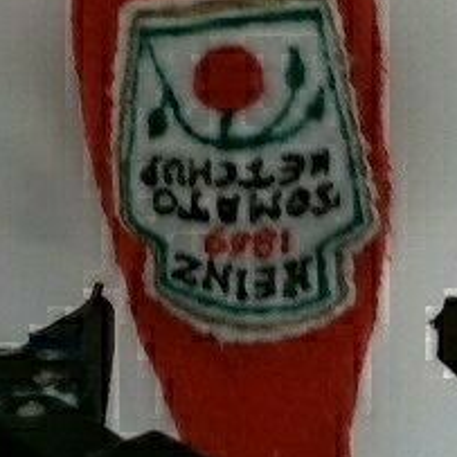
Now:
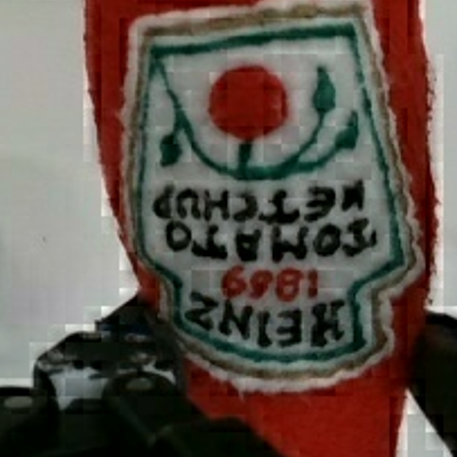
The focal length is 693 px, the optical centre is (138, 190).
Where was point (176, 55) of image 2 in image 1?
moved
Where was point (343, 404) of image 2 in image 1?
moved
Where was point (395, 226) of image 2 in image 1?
moved
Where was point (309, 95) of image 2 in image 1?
moved
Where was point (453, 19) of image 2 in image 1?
out of view
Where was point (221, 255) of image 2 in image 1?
moved
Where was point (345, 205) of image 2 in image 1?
moved
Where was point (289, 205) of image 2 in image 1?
moved
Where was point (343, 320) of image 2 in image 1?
moved
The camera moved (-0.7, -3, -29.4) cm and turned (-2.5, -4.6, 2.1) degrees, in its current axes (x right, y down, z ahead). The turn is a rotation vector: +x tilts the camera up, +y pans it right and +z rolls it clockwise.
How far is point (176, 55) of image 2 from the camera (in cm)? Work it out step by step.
Same point in image 1: it moved, so can't triangulate
Depth by eye: about 12.9 cm
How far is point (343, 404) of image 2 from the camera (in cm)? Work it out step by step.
Same point in image 1: it moved, so can't triangulate
Depth by eye: about 14.4 cm
